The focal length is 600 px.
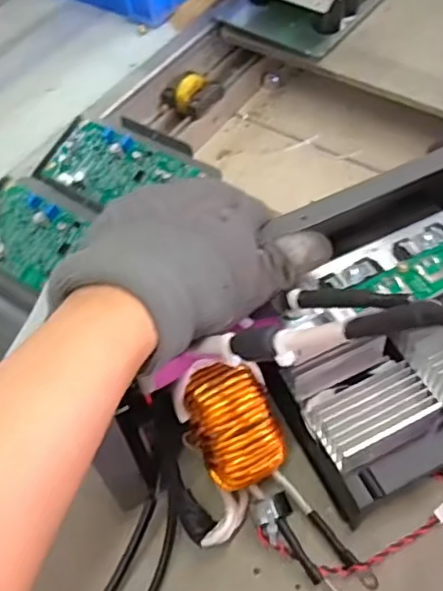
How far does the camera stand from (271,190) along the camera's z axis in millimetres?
651

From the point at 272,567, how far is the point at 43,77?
1.832 ft

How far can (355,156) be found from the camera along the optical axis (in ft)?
2.208

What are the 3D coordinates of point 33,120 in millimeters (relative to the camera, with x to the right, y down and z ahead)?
(-193, -181, 627)

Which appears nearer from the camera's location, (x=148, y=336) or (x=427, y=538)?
(x=148, y=336)

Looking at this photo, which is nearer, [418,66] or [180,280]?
[180,280]

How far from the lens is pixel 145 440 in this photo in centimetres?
38.5

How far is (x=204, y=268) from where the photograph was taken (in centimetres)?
26.9

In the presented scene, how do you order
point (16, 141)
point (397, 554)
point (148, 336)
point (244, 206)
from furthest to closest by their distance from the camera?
point (16, 141), point (397, 554), point (244, 206), point (148, 336)

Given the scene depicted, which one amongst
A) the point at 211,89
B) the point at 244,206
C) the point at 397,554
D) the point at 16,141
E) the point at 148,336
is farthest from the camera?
the point at 211,89

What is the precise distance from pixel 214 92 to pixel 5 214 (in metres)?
0.298

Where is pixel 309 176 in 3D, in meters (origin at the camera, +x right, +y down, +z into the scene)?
(0.098, -0.132, 0.661)

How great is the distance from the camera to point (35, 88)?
66.3 centimetres

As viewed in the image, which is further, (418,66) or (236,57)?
(236,57)

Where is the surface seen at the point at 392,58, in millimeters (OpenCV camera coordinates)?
(189, -262, 653)

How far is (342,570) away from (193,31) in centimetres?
59.1

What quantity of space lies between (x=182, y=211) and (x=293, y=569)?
0.751ft

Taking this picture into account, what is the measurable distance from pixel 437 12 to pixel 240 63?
9.44 inches

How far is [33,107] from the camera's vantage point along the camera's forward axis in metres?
0.640

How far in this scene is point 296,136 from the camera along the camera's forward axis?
27.75 inches

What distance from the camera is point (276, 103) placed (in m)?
0.734

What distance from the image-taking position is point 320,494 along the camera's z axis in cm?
38.6

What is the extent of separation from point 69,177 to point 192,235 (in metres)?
0.279
